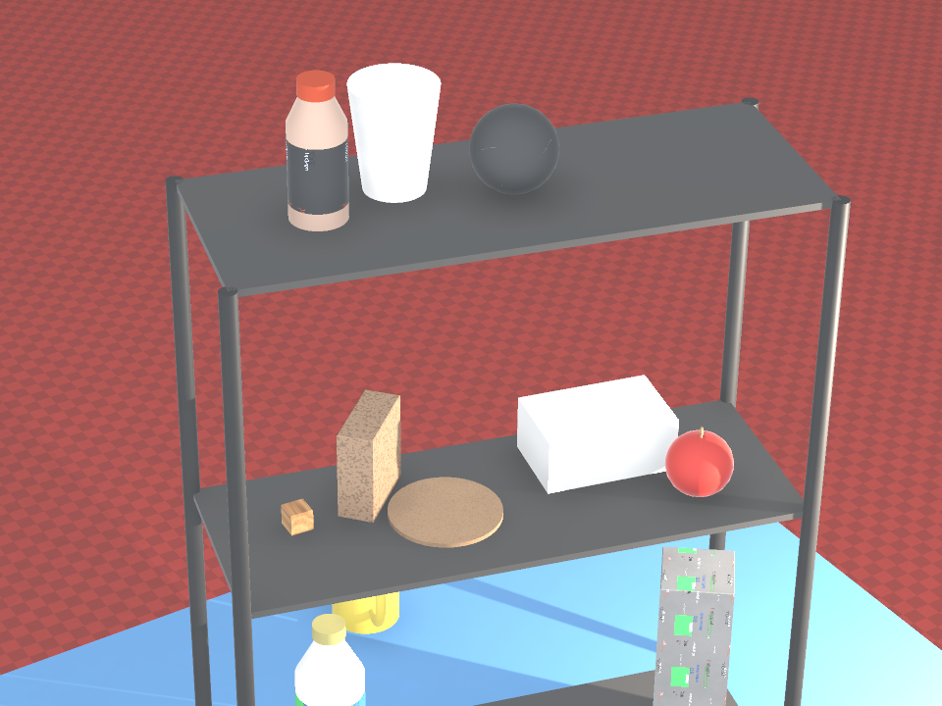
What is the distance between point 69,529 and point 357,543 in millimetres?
2142

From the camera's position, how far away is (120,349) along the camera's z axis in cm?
475.9

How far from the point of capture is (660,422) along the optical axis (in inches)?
89.90

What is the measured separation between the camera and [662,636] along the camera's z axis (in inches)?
93.61

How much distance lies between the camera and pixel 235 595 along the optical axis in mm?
2112

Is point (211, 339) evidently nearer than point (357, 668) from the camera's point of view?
No

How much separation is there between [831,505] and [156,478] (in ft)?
3.727

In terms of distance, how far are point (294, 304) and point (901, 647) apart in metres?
2.451

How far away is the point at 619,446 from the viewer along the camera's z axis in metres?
2.280

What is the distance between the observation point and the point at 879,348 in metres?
4.790

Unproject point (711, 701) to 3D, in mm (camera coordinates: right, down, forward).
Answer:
(223, 322, 2412)

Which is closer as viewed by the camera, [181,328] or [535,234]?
[535,234]

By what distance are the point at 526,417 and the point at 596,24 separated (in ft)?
12.423

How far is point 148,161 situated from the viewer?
539.0 centimetres

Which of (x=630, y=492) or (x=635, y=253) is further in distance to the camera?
(x=635, y=253)

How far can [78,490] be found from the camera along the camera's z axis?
4.374 m

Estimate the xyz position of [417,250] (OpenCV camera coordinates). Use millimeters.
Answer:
(-42, -80, 2026)
